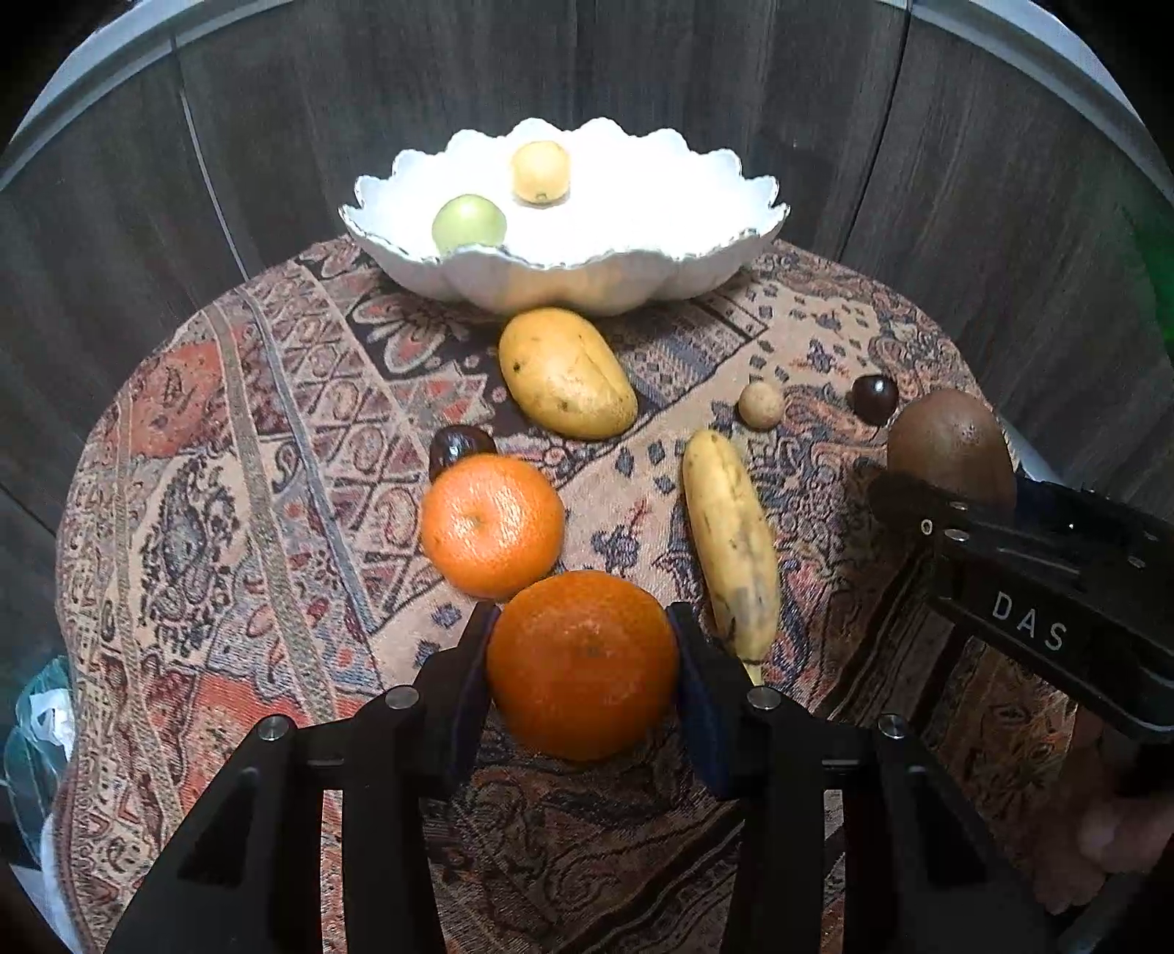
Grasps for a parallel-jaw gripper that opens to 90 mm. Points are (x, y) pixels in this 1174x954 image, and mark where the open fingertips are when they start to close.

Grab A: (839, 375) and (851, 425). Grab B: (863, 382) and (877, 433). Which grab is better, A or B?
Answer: B

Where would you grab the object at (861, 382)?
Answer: [[834, 398], [903, 415]]

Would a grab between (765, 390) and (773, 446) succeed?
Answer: Yes

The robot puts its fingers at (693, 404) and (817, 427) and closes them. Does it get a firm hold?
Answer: Yes

